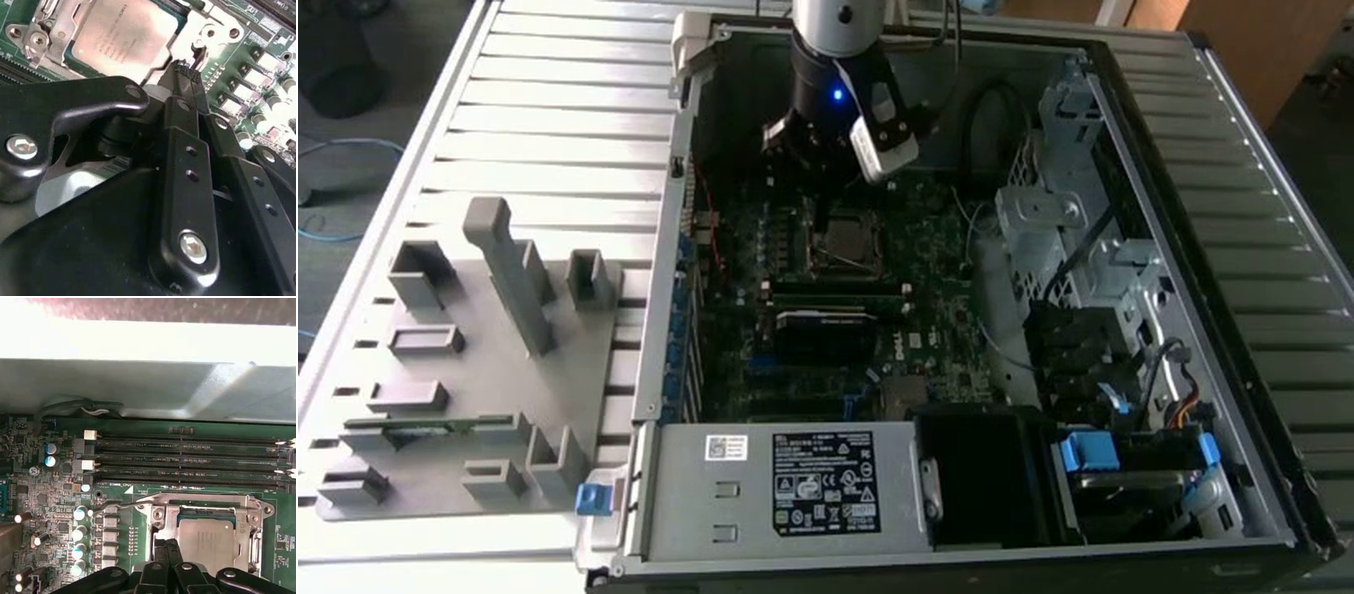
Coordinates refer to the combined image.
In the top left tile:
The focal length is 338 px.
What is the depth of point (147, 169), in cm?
9.0
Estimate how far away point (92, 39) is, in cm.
16.2
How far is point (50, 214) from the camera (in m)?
0.067
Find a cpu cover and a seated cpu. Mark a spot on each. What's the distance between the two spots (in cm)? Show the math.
Cpu cover: at (62, 5), depth ~ 15.5 cm
Seated cpu: at (126, 26), depth ~ 15.8 cm
Offset in the image plane ~ 3.1 cm
Depth offset = 15.8 - 15.5 = 0.3 cm
Distance = sqrt(offset in the image plane**2 + depth offset**2) = sqrt(3.1**2 + 0.3**2) = 3.1 cm
